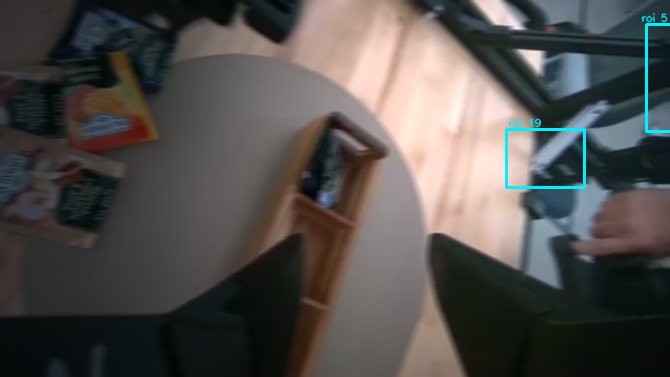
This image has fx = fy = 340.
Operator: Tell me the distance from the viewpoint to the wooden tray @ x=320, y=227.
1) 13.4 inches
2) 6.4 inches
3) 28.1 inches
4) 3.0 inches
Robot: 1)
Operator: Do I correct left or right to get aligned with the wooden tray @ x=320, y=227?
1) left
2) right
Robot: 1)
